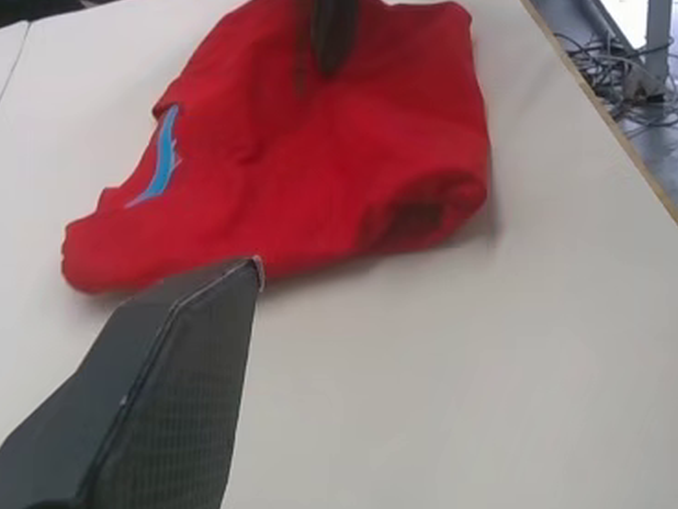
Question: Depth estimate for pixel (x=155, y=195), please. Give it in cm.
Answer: About 39.0 cm from the camera.

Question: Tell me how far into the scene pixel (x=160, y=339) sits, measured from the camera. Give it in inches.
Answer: The camera is 2.8 in from pixel (x=160, y=339).

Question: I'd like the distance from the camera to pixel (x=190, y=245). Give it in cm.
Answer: I'd say 35.0 cm.

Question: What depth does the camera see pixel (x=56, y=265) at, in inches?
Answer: Pixel (x=56, y=265) sits about 15.9 in away.

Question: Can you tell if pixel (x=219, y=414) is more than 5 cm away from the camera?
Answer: Yes.

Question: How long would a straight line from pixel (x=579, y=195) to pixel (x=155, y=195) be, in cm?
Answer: That's roughly 21.6 cm.

